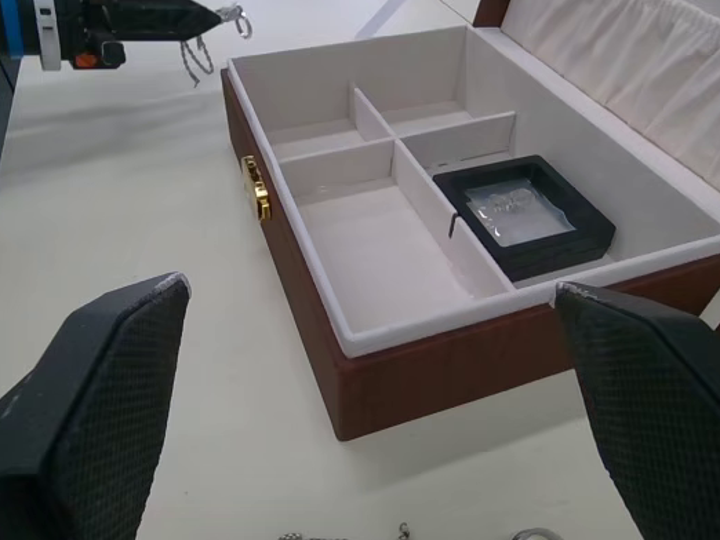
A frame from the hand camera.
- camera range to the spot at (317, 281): 19.5 cm.
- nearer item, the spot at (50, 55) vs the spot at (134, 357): The spot at (134, 357).
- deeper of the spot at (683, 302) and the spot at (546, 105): The spot at (546, 105).
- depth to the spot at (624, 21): 27.4 cm.
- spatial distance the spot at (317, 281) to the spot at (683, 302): 15.4 cm.
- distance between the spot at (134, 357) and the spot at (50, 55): 30.2 cm.
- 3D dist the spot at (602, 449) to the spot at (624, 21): 25.9 cm.
